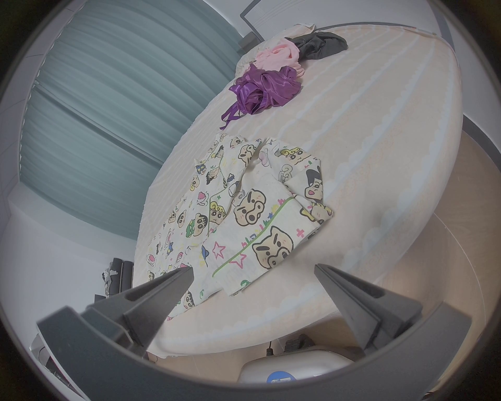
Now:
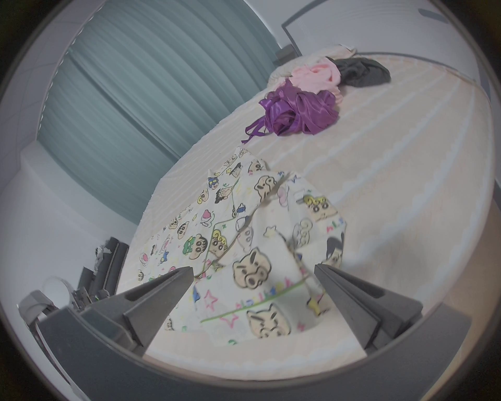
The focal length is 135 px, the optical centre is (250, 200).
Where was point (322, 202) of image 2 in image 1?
[297, 151]
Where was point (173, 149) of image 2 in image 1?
[156, 157]
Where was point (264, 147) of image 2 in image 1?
[241, 127]
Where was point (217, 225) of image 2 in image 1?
[212, 198]
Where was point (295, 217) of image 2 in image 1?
[277, 168]
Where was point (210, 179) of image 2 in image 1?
[197, 167]
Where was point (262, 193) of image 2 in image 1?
[246, 159]
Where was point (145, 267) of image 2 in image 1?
[153, 266]
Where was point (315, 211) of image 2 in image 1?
[293, 158]
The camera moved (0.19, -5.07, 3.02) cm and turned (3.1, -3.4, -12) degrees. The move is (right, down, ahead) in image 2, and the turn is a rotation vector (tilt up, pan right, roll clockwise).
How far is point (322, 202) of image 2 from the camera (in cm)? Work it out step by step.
Match in image 1: (297, 151)
Lens distortion: too large to triangulate
Estimated depth ≈ 16.5 cm
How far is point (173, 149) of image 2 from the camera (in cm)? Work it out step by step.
Match in image 1: (156, 157)
Lens distortion: too large to triangulate
Estimated depth ≈ 142.4 cm
